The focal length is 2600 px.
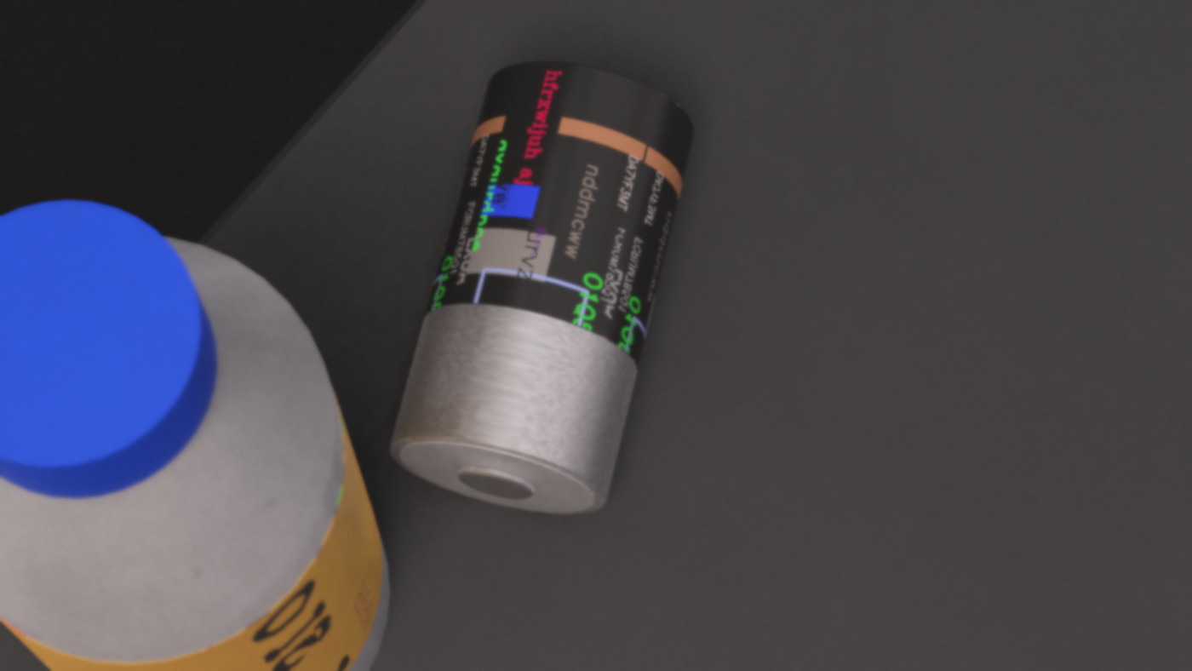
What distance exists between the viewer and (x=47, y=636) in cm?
30.9

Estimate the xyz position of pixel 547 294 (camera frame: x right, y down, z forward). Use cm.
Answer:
(-0.7, -0.6, 37.7)

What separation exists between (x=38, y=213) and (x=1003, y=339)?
0.586 feet

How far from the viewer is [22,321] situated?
0.278 meters

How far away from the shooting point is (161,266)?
0.280 m

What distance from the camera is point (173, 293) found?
27.9 cm

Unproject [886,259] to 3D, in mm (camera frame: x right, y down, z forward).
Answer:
(46, -12, 413)

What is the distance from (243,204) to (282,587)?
11.4 centimetres

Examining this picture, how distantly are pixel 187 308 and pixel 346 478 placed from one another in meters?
0.055

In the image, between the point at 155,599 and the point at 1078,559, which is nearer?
the point at 155,599

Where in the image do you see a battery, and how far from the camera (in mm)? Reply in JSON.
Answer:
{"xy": [545, 289], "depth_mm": 377}

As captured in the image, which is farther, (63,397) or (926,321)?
(926,321)

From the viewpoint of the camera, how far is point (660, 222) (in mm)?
390

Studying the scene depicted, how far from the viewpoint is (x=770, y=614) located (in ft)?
1.296

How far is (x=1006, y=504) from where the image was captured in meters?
0.400

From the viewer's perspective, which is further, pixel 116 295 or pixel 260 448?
pixel 260 448

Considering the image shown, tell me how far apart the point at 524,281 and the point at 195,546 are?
0.303ft

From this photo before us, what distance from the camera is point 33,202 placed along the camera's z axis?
2.857 ft
